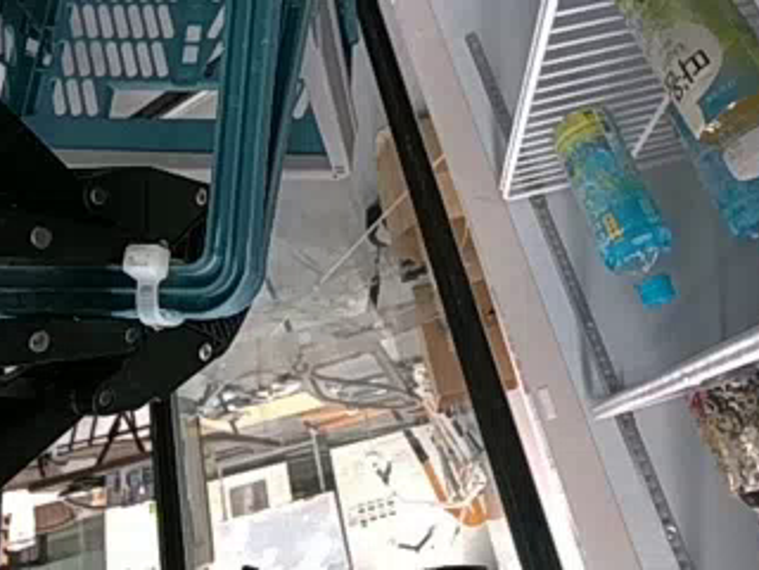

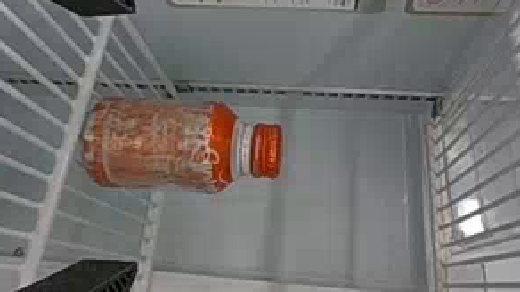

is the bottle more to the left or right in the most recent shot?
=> Left.
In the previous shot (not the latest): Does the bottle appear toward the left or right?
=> Right.
